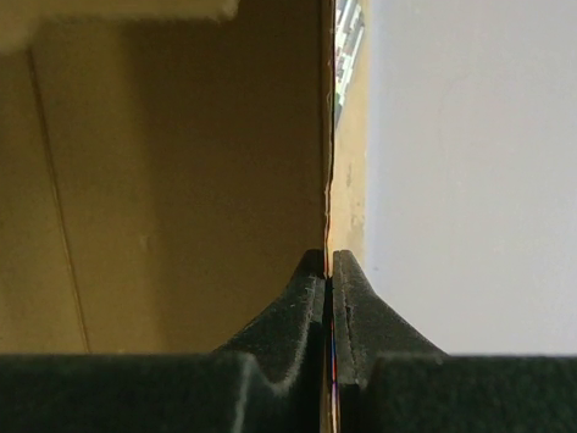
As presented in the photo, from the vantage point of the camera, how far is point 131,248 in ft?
0.64

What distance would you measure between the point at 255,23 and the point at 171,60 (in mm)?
30

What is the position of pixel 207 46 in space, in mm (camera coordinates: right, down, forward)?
(-23, -49, 155)

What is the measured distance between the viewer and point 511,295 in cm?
62.4

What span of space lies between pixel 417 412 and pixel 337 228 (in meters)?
0.49

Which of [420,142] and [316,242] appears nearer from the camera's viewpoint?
[316,242]

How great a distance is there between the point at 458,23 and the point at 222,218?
461mm

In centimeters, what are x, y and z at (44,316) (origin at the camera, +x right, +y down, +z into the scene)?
(-8.3, 3.4, 18.8)

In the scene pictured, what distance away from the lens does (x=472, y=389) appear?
3.2 centimetres

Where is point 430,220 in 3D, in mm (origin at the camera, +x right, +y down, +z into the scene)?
(172, 4, 633)

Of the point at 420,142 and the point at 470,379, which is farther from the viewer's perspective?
the point at 420,142

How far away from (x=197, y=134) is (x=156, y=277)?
0.189 feet

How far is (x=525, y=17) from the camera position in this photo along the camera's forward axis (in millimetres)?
510

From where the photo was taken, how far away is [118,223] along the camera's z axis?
0.19m

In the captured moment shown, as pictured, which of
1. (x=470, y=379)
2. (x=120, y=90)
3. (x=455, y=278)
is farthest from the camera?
(x=455, y=278)

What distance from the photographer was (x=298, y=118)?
0.504 feet

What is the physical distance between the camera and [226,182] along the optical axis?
6.77 inches

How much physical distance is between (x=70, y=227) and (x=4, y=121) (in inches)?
1.76

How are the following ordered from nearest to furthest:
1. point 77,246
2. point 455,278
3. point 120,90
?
point 120,90 < point 77,246 < point 455,278

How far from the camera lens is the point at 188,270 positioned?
0.19 meters

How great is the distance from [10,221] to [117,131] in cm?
4.2

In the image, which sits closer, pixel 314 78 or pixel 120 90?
pixel 314 78

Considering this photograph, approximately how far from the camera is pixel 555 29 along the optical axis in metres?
0.50
